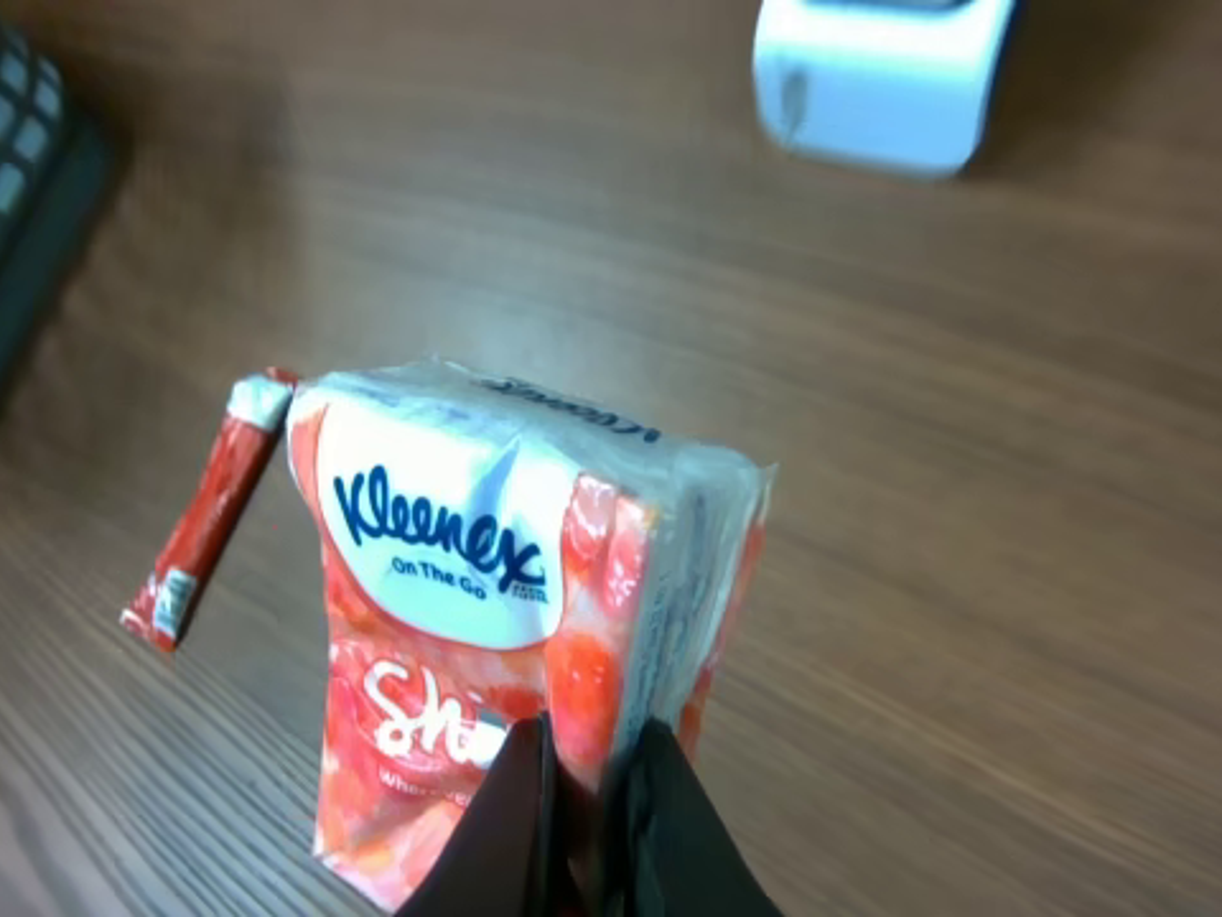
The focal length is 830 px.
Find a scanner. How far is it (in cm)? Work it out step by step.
Location: (879, 75)
Endpoints: (754, 89), (994, 89)
Size in the image = 994 - 754 = 240 px
Real size: about 9.1 cm
Distance = focal length * real size / size in the image = 830 * 9.1 / 240 = 31.5 cm
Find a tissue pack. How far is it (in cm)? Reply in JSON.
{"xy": [502, 635], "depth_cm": 9.2}
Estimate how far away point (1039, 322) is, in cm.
31.1
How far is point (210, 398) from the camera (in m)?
0.455
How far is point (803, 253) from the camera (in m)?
0.353
